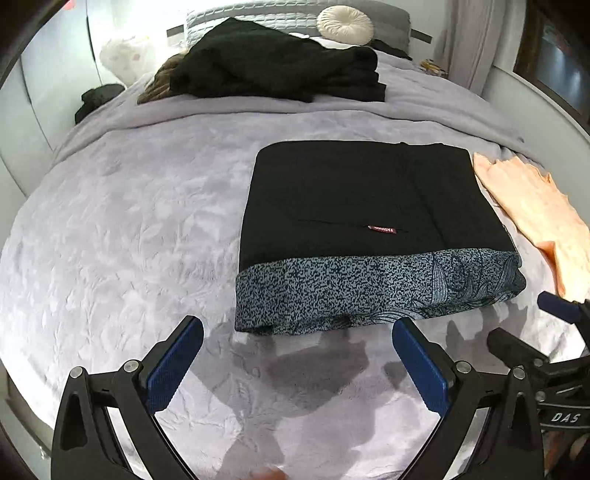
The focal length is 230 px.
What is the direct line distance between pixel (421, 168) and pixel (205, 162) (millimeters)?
274 mm.
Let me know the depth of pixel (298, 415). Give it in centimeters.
13.7 cm.
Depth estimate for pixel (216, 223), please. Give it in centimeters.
22.7 cm.
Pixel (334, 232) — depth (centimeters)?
16.3 cm.
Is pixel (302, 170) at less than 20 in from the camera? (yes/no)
Yes.
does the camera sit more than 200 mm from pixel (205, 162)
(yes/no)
Yes.
